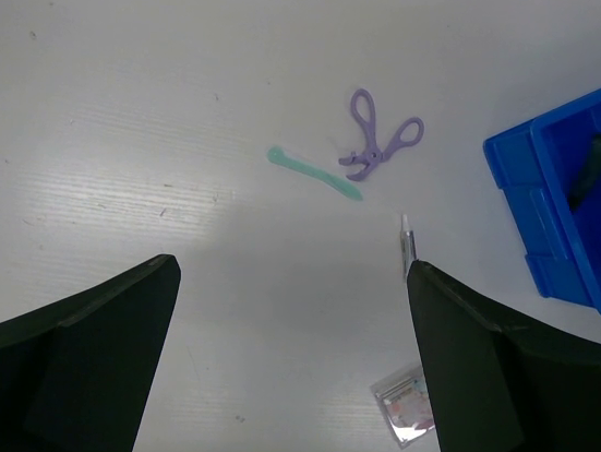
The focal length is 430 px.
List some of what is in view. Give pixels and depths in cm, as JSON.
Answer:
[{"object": "table", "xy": [122, 84], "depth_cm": 39.5}]

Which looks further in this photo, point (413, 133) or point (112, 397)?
point (413, 133)

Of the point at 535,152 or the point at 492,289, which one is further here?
the point at 492,289

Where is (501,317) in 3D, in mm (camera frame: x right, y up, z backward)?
(44, -20, -93)

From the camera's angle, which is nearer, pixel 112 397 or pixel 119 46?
pixel 112 397

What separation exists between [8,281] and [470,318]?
1.352 feet

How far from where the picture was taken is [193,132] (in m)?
0.407

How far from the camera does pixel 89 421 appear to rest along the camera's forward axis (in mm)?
92

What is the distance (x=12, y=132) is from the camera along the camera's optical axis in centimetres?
38.0

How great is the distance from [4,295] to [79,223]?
0.088 meters

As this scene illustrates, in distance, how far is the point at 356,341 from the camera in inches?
17.16

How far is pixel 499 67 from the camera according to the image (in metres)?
0.462

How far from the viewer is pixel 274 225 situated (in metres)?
0.421

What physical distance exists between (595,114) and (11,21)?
0.606 metres

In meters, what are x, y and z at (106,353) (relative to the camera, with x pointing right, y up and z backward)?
(-0.044, -0.029, -0.098)

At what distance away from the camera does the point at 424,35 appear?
1.464ft

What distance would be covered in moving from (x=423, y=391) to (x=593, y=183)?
0.287 meters

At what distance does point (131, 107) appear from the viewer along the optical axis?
397mm
